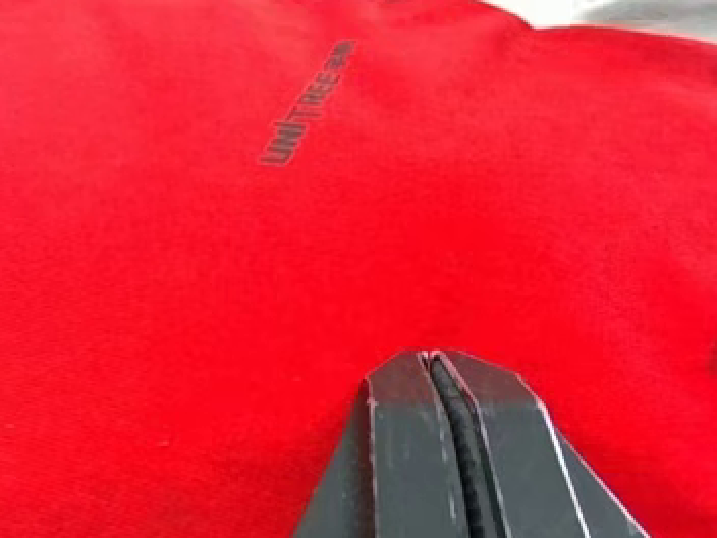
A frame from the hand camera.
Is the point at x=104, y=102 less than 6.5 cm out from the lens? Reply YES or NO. NO.
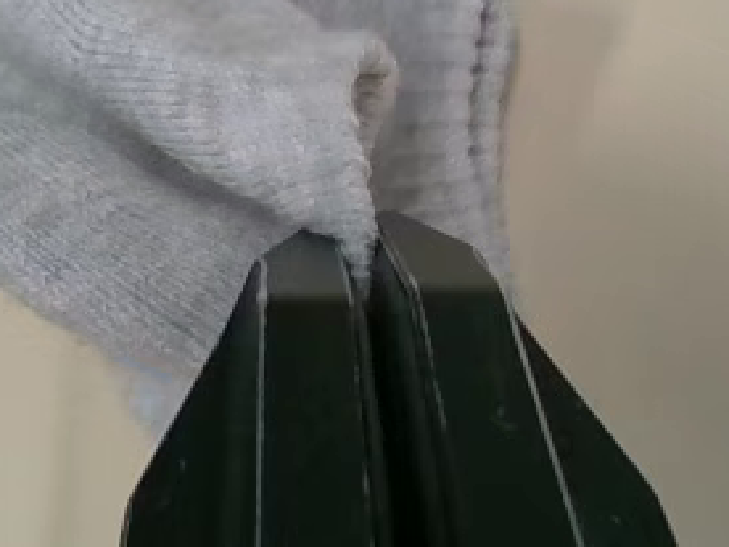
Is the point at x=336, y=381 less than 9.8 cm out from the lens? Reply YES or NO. YES.
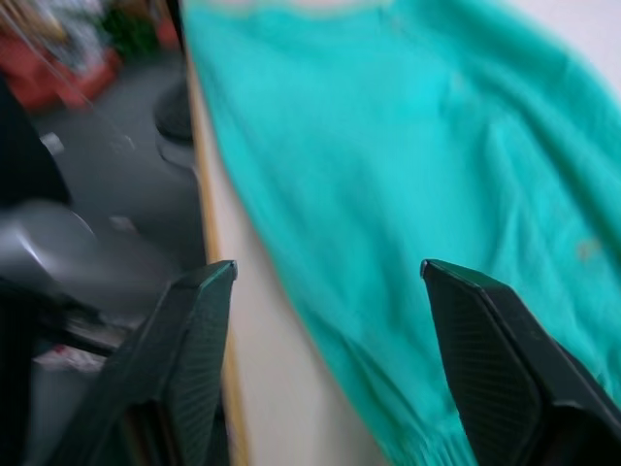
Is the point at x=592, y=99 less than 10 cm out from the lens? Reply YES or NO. NO.
